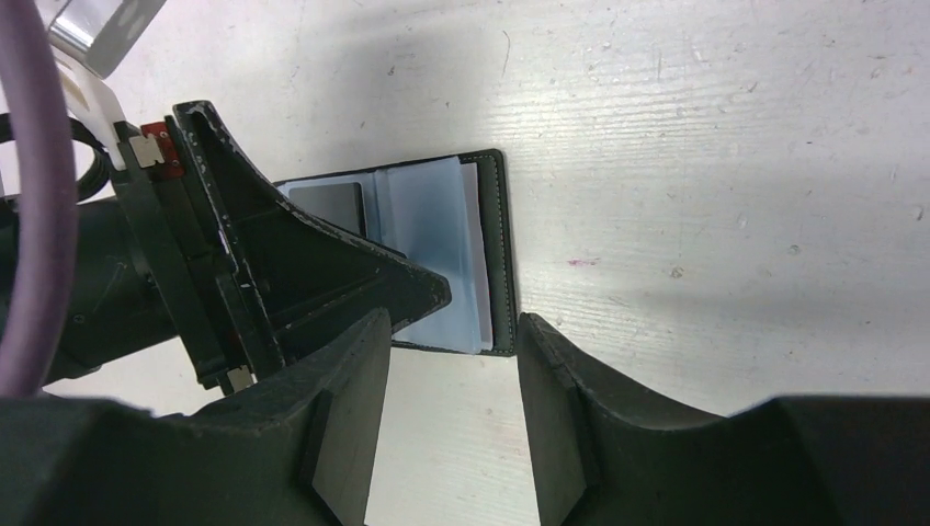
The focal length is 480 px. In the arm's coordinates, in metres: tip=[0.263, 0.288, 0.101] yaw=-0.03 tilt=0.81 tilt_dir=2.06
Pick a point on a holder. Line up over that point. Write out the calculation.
Holder: pixel (483, 247)
Where the gripper would land: (544, 267)
Error right in the image ≈ -0.030 m
Error up in the image ≈ 0.009 m
Image right, in the arm's axes = (cos(yaw), sin(yaw)) = (cos(-0.03), sin(-0.03)) = (1.000, -0.030)
Image up, in the arm's axes = (-sin(yaw), cos(yaw)) = (0.030, 1.000)
Move = error right × image right + error up × image up = -0.030 × (1.000, -0.030) + 0.009 × (0.030, 1.000) = (-0.030, 0.010) m
New position = tip + move = (0.263, 0.288) + (-0.030, 0.010) = (0.233, 0.298) m
Length of the move = √((-0.030)² + 0.010²) = 0.032 m
Lined up already (within 0.02 m)? 0.032 ≥ 0.02, so no
